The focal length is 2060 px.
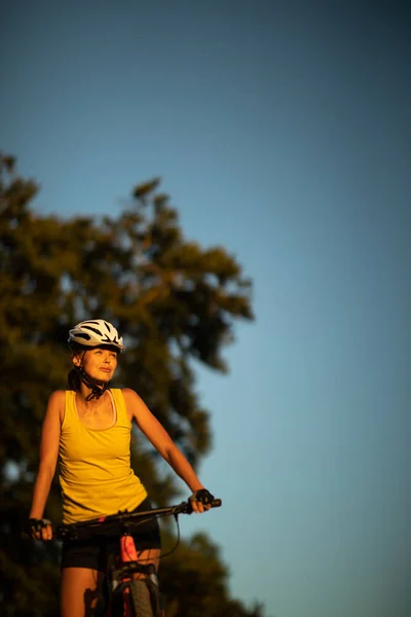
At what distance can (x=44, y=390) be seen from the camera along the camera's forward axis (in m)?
50.2

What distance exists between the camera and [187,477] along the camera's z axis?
12391 millimetres

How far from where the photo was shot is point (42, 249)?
58469 millimetres

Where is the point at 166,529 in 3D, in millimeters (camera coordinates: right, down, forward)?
(-989, 5657, 52969)

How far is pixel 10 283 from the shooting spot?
55.4 m

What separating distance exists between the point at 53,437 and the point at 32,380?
3833 centimetres

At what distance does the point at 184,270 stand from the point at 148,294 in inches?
72.2

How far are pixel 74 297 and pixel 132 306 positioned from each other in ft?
10.4

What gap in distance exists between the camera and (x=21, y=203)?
197 ft

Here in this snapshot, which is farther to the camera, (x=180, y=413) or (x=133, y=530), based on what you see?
(x=180, y=413)

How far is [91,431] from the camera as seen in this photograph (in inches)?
482

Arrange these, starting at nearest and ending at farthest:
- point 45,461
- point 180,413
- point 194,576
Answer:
1. point 45,461
2. point 194,576
3. point 180,413

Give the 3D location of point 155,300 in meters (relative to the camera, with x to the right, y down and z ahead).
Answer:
(-1.52, -0.23, 62.81)

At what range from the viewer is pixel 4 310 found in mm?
54250

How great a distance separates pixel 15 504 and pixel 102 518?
3893cm

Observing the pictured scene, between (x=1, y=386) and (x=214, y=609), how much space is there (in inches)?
327

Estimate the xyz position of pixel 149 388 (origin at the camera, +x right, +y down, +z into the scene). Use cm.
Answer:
(-161, 229, 5931)

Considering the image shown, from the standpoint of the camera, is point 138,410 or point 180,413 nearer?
point 138,410

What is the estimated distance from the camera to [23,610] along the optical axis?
47406 millimetres

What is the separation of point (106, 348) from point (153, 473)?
41.2 meters

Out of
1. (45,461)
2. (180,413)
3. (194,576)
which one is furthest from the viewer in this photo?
(180,413)

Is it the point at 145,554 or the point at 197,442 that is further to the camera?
the point at 197,442

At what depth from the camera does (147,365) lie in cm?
5909
